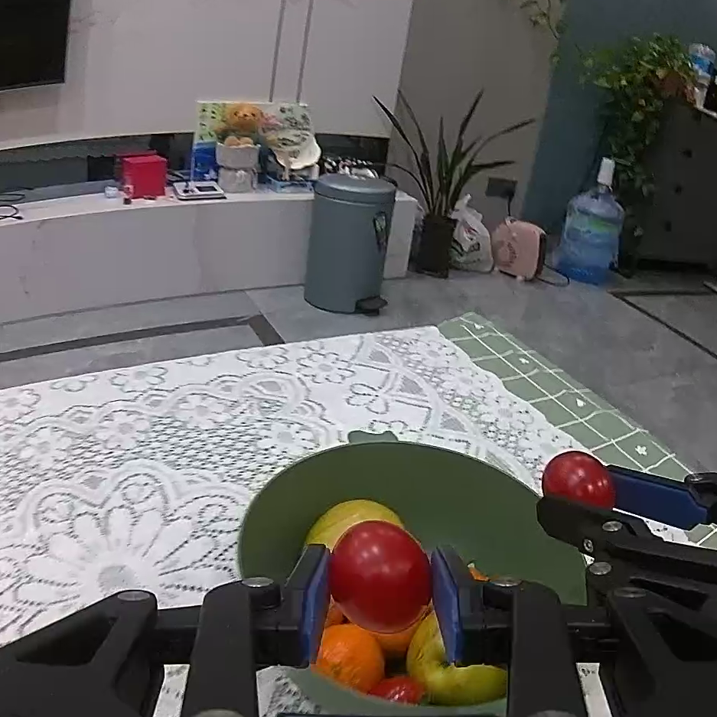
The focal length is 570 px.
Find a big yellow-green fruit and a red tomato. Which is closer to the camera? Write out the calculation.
Big yellow-green fruit: pixel (475, 683), depth: about 25.8 cm
Red tomato: pixel (377, 566), depth: about 14.2 cm
Depths: 14.2 < 25.8
Closer to the camera: red tomato
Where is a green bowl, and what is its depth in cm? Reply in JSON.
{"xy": [450, 497], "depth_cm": 39.0}
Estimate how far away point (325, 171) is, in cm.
190.5
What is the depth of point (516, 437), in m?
0.560
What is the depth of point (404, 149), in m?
2.021
